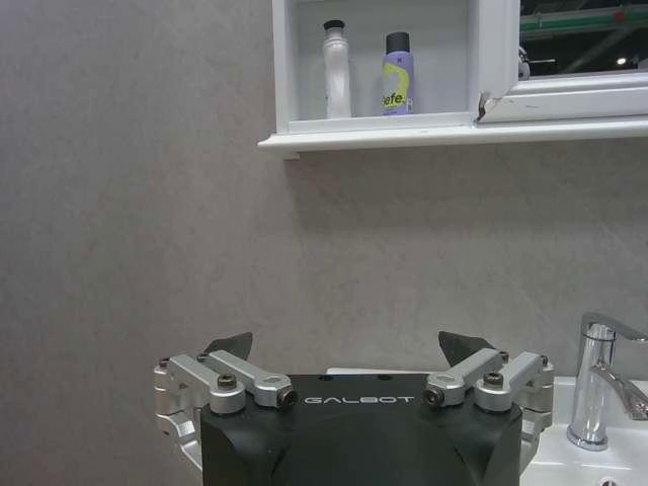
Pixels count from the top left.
(1) Please tell me the depth of point (73, 368) as seen from the camera.
a. 38.1 cm
b. 75.0 cm
Solution: b
(2) Which one's further back, point (534, 98) or point (234, 44)?
a. point (534, 98)
b. point (234, 44)
Solution: b
(3) Which is the far one, point (151, 162) or the white bottle near (336, 70)?
a. point (151, 162)
b. the white bottle near (336, 70)
Solution: a
